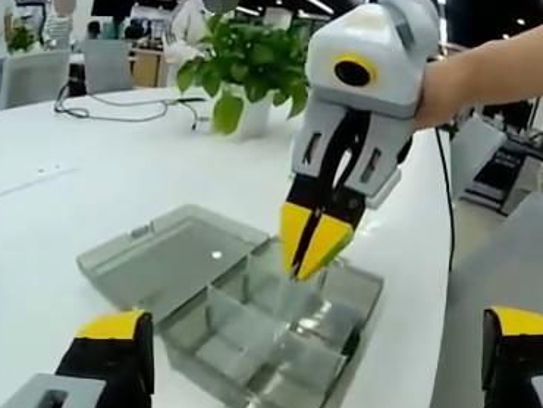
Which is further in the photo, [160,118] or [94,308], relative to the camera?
[160,118]

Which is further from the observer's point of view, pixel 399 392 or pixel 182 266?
pixel 182 266

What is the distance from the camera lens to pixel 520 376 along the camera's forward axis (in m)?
0.054

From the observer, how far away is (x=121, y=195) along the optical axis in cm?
40.2

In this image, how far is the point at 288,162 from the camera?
0.627m

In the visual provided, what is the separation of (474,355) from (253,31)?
711 mm

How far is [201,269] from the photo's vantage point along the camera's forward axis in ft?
0.896

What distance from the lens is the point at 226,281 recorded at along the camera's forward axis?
9.84 inches

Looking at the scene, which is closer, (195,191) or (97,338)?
(97,338)

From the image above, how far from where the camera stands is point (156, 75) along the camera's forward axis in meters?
4.074

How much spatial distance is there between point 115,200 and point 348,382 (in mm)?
357

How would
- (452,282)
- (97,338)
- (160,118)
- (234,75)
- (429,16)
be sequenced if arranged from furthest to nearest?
(160,118) > (234,75) > (452,282) > (429,16) > (97,338)

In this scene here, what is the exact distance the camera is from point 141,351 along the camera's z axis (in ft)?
0.278

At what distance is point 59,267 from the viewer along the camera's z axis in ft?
0.846

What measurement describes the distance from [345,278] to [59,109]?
0.891 metres

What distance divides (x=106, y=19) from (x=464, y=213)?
14.300 ft

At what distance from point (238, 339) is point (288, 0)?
5743 mm

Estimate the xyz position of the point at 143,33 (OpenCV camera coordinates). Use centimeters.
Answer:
(-223.9, -274.0, 425.8)

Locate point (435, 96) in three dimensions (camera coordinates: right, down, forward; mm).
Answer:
(124, -82, 202)

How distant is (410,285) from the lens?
323 mm

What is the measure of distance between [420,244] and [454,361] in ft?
0.685

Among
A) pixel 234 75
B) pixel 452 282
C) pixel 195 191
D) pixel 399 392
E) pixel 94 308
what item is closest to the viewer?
pixel 399 392

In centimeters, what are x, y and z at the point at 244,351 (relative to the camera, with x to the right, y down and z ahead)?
(-2.4, 11.6, 22.5)
